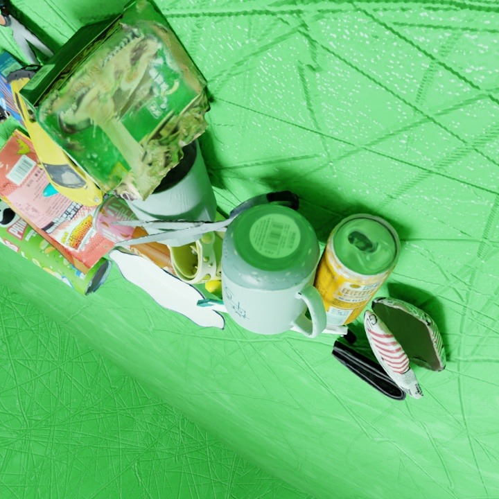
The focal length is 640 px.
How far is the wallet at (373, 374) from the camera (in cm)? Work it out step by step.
Endpoints: (333, 345), (405, 396)
Physical span ≈ 10.7 cm
Span in pixels = √((405 − 333)² + (396 − 345)²) = 88 px
Distance from the camera = focal length × physical span / span in pixels = 640 × 10.7 / 88 = 77.8 cm
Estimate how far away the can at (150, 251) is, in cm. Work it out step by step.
Endpoints: (95, 211), (170, 252)
Physical span ≈ 10.8 cm
Span in pixels = √((170 − 95)² + (252 − 211)²) = 85 px
Distance from the camera = focal length × physical span / span in pixels = 640 × 10.8 / 85 = 81.3 cm
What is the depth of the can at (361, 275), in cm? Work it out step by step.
Endpoints: (394, 228), (327, 322)
Physical span ≈ 10.3 cm
Span in pixels = √((394 − 327)² + (322 − 228)²) = 115 px
Distance from the camera = focal length × physical span / span in pixels = 640 × 10.3 / 115 = 57.3 cm
